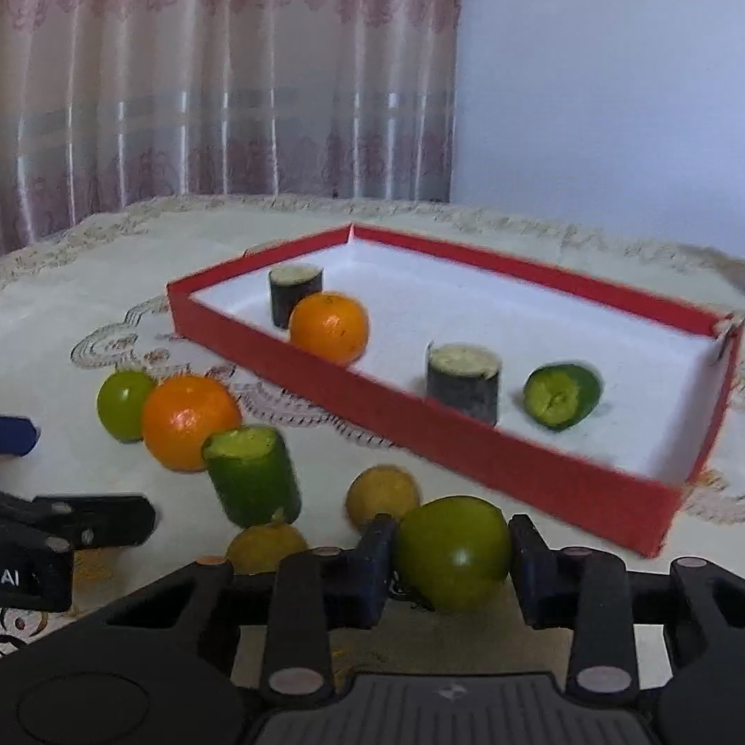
Is the dark cut cucumber stub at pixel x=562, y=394 over 80 millimetres wide? Reply YES or NO.
Answer: NO.
Does the dark cut cucumber stub have to move left or right to be centred horizontally in the picture?
Answer: Left.
where is the dark cut cucumber stub at pixel x=562, y=394 relative to the shallow red box at pixel x=671, y=357 in camera left/right, up/down, forward/back terms? Answer in millimetres.
Answer: Left 91 millimetres, down 26 millimetres, back 79 millimetres.
